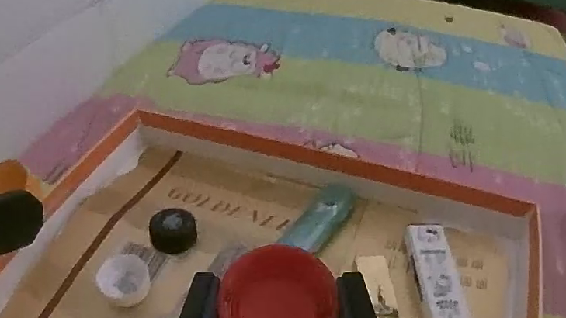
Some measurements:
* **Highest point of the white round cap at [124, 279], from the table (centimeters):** 1.6
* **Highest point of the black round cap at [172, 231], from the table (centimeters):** 1.9
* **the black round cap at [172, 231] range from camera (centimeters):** 28.0
